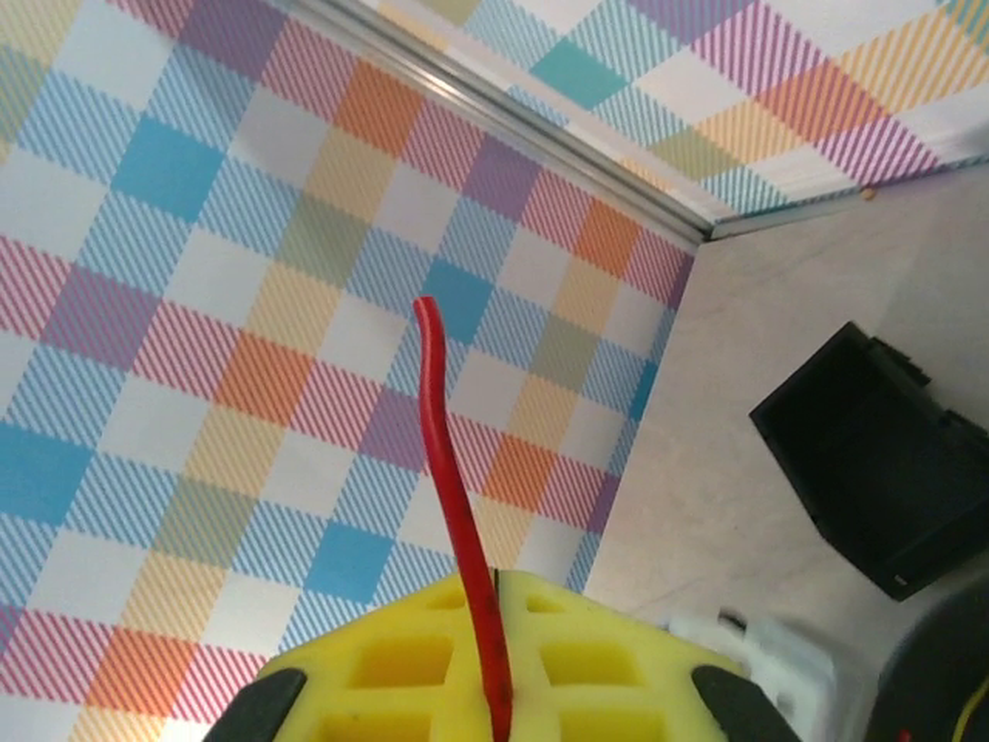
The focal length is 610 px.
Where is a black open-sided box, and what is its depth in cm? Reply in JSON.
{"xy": [887, 470], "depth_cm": 50.7}
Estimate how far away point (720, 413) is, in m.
0.704
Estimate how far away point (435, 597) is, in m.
0.081
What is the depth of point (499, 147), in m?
0.793
